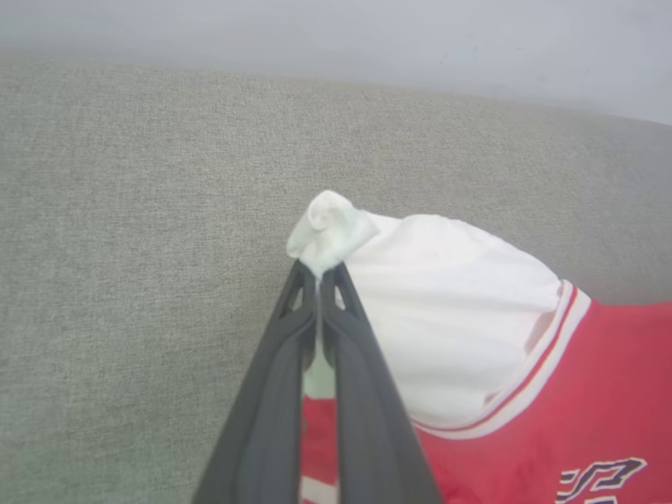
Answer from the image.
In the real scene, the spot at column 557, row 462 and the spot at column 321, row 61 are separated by 46.2 cm, point to point.
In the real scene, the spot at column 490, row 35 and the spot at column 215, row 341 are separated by 49.8 cm, point to point.
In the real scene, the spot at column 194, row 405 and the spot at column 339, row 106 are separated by 25.1 cm, point to point.
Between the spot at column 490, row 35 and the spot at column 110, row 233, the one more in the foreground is the spot at column 110, row 233.
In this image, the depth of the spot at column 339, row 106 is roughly 29.8 cm.
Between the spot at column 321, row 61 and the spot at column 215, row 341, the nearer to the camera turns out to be the spot at column 215, row 341.
